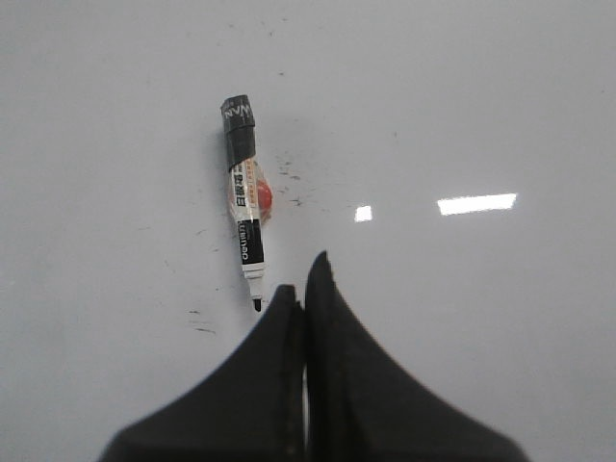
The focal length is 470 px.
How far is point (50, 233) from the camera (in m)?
0.333
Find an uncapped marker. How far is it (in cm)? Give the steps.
Position in the image: (245, 216)
Edges: (236, 96), (255, 309)
Size in the image = √((255 - 236)² + (309 - 96)²) = 214 px
Actual size ≈ 14.1 cm
Distance from the camera = focal length × actual size / size in the image = 470 × 14.1 / 214 = 31.0 cm
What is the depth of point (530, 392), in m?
0.305
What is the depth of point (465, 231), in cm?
32.0
